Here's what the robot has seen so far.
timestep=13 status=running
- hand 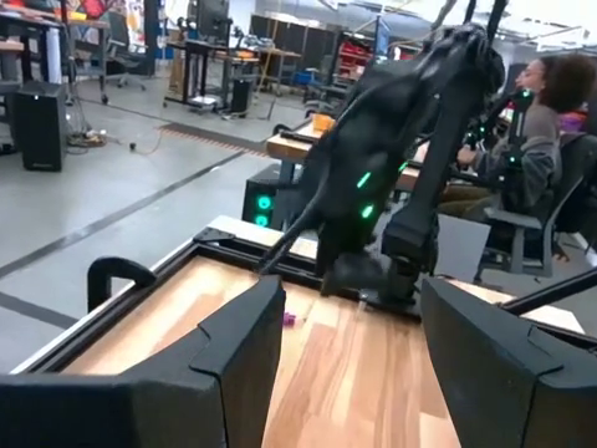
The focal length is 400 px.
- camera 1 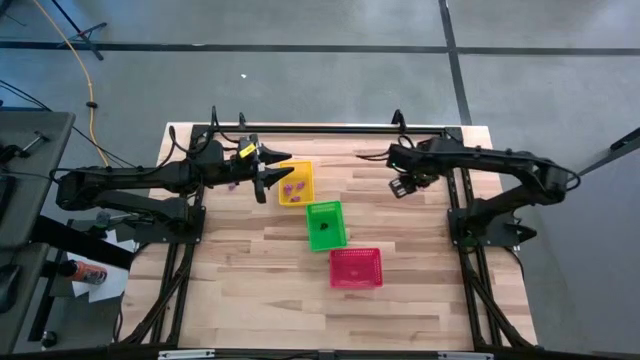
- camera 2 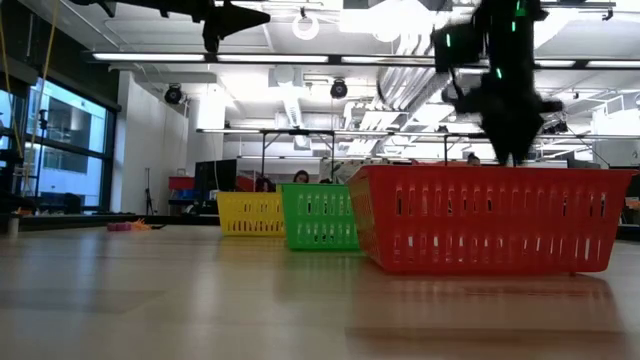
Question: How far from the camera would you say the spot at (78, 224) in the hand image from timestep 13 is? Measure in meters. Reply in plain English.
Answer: The distance from the camera to the spot at (78, 224) in the hand image from timestep 13 comes out to 2.56 meters.

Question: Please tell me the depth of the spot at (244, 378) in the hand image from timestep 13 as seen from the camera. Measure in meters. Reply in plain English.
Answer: The z-distance from the camera to the spot at (244, 378) in the hand image from timestep 13 is 0.07 meters.

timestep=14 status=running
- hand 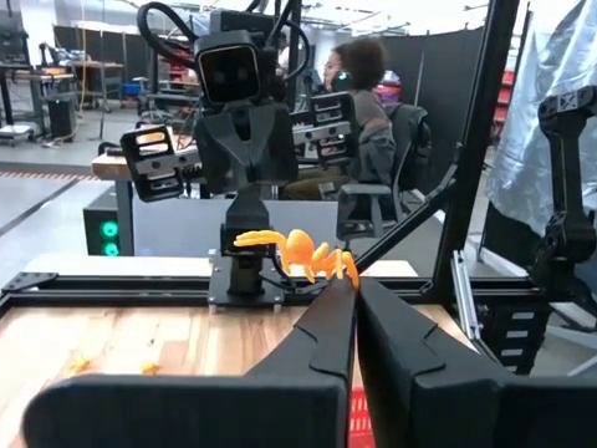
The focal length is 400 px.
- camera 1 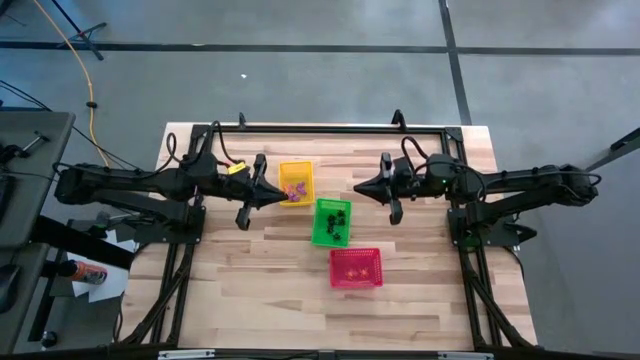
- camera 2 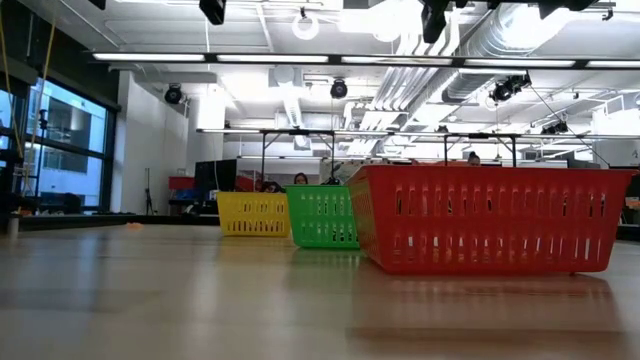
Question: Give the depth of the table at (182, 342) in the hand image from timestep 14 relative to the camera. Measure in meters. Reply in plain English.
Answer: The camera sees the table at (182, 342) in the hand image from timestep 14 at a depth of 0.60 meters.

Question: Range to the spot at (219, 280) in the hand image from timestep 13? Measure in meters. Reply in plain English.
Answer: In camera coordinates, the spot at (219, 280) in the hand image from timestep 13 has a depth of 0.69 meters.

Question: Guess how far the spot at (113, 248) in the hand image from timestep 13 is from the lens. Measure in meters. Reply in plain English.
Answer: The spot at (113, 248) in the hand image from timestep 13 lies at roughly 2.38 meters from the camera.

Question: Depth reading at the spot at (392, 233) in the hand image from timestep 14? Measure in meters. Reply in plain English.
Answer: Looking through the camera, the spot at (392, 233) in the hand image from timestep 14 is about 0.69 meters away.

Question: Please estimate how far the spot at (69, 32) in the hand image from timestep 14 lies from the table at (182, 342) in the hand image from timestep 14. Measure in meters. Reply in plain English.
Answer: As the crow flies, the spot at (69, 32) in the hand image from timestep 14 to the table at (182, 342) in the hand image from timestep 14 is 5.52 meters.

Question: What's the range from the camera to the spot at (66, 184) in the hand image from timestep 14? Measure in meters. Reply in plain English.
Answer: The camera is separated from the spot at (66, 184) in the hand image from timestep 14 by 4.07 meters.

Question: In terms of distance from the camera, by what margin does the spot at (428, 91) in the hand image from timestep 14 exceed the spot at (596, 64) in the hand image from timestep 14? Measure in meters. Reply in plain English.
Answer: Along the depth axis, the spot at (428, 91) in the hand image from timestep 14 lies beyond the spot at (596, 64) in the hand image from timestep 14 by 1.88 meters.

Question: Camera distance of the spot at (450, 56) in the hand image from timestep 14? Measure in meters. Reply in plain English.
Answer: From the lens, the spot at (450, 56) in the hand image from timestep 14 is about 3.54 meters away.

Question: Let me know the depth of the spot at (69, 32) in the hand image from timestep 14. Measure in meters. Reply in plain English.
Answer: The spot at (69, 32) in the hand image from timestep 14 appears at a camera distance of 4.87 meters.

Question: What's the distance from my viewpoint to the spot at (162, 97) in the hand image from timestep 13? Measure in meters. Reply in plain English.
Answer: The spot at (162, 97) in the hand image from timestep 13 has a depth from the camera of 6.32 meters.

